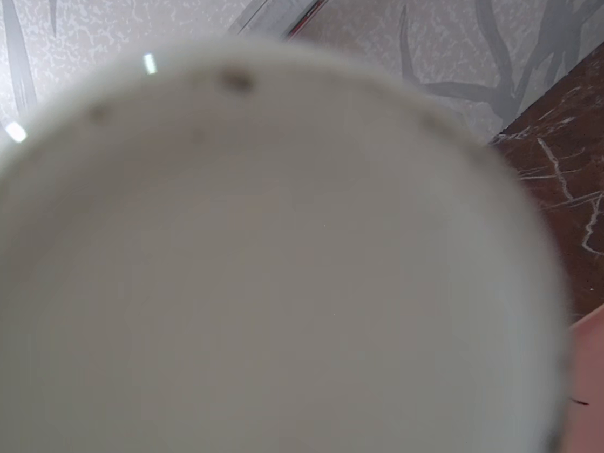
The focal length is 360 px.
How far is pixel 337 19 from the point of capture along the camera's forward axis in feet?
2.084

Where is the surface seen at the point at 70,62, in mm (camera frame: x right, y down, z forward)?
(-389, -257, 574)

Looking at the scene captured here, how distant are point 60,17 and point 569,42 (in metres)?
0.812

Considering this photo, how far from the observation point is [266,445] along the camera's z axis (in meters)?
0.063

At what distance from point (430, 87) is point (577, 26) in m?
0.222

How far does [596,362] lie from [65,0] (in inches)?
30.44

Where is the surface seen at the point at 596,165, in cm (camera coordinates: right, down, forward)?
(30.7, -5.7, 47.1)

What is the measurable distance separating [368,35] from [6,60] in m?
0.600

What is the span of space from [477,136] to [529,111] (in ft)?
0.338

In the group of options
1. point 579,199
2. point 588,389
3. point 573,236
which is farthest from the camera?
point 579,199

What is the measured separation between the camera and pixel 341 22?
2.089ft

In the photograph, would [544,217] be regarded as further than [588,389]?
Yes

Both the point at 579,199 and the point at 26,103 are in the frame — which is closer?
the point at 579,199

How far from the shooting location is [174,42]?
59.6 cm

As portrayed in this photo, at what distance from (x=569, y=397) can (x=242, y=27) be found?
1.743 feet

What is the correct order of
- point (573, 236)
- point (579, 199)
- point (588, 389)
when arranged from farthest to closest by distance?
point (579, 199) > point (573, 236) > point (588, 389)

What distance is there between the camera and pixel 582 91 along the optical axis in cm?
57.9

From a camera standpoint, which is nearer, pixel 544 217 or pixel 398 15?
pixel 544 217

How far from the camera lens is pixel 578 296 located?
37.4 centimetres

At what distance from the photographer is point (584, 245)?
0.408 m

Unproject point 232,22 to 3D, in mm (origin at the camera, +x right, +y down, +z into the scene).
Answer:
(-116, -303, 605)

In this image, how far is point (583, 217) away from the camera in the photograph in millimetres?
433

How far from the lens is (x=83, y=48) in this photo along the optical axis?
0.571m
